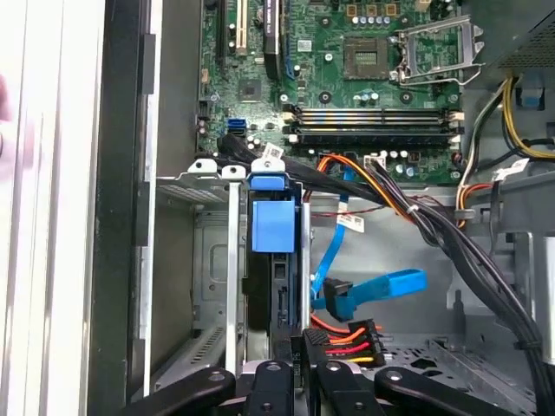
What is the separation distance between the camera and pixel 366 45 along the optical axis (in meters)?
0.32

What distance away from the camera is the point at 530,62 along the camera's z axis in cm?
27.8

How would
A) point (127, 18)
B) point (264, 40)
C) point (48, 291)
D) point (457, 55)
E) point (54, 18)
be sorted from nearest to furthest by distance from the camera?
point (127, 18) → point (264, 40) → point (457, 55) → point (48, 291) → point (54, 18)

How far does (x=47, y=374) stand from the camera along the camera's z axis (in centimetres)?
33.4

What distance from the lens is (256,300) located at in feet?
0.59

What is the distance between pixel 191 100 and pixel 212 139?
40mm

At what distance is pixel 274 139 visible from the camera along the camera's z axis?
32.2 centimetres

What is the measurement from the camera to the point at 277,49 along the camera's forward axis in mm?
259

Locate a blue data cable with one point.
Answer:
(374, 291)

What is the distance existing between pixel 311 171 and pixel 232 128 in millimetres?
105

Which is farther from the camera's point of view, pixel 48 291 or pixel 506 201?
pixel 48 291

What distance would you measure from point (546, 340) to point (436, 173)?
0.18 meters

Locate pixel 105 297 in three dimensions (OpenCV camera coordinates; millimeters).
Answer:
(-80, 40, 160)

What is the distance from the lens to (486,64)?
0.29 meters

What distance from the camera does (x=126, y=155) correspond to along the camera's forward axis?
164mm

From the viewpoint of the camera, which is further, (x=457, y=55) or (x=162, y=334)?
(x=457, y=55)

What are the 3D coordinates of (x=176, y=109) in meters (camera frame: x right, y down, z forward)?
(-0.074, -0.076, 0.255)

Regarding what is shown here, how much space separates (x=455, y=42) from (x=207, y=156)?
255 mm
